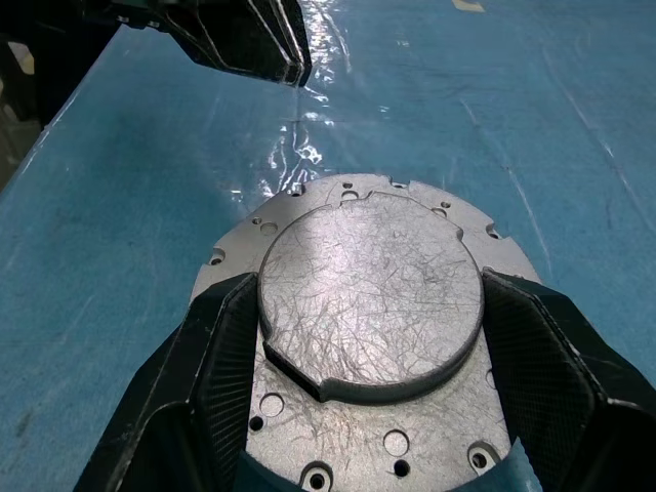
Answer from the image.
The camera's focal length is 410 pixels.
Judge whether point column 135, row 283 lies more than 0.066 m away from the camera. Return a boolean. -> True
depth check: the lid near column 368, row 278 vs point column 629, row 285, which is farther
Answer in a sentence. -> As for the lid near column 368, row 278 and point column 629, row 285, the farther away is point column 629, row 285.
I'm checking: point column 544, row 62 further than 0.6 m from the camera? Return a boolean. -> False
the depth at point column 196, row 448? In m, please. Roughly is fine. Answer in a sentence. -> Looking through the camera, point column 196, row 448 is about 0.06 m away.
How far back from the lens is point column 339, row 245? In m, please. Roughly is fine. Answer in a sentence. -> The distance between the lens and point column 339, row 245 is 0.11 m.
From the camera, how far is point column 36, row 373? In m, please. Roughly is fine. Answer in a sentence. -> The depth of point column 36, row 373 is 0.12 m.
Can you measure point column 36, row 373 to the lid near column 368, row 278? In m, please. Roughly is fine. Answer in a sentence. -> The Euclidean distance from point column 36, row 373 to the lid near column 368, row 278 measures 0.11 m.
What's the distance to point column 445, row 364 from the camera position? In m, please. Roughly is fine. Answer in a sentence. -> The depth of point column 445, row 364 is 0.08 m.
